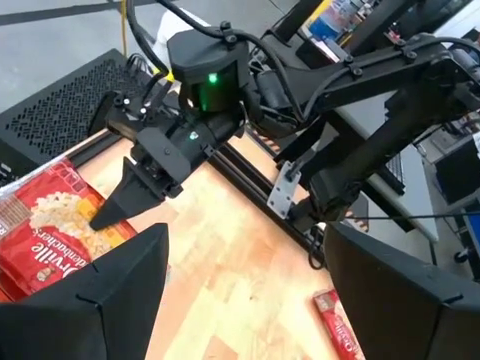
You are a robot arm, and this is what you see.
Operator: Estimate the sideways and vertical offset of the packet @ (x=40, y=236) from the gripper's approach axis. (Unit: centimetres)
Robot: 19.7 centimetres left and 11.3 centimetres down
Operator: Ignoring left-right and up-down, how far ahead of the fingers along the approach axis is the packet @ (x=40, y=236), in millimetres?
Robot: about 202 millimetres
